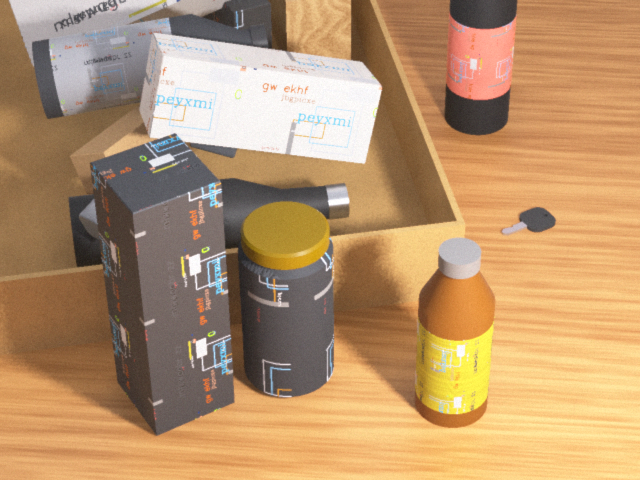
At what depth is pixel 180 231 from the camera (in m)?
1.09

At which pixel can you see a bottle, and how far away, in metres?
(116, 61), 1.381 metres

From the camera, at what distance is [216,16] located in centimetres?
153.7

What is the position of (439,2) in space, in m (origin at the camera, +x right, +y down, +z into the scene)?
(0.125, -0.247, 1.670)

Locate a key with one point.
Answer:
[532, 221]

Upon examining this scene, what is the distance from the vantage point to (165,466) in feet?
3.85

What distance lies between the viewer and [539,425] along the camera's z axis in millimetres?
1201

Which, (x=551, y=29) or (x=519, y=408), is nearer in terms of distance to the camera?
(x=519, y=408)

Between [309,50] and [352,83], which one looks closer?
[352,83]

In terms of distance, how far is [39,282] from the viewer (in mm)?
1227

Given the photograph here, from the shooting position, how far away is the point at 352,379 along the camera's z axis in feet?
4.07

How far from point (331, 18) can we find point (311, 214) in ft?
1.34

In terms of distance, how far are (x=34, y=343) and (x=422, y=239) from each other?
31.8 centimetres

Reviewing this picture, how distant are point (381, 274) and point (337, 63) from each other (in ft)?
0.66

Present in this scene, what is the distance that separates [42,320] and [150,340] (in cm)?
15.1

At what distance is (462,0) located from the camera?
1.41 metres

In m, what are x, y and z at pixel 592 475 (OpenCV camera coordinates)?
(0.198, 0.171, 1.163)

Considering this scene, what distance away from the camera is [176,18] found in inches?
55.23

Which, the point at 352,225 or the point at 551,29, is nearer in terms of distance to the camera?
the point at 352,225
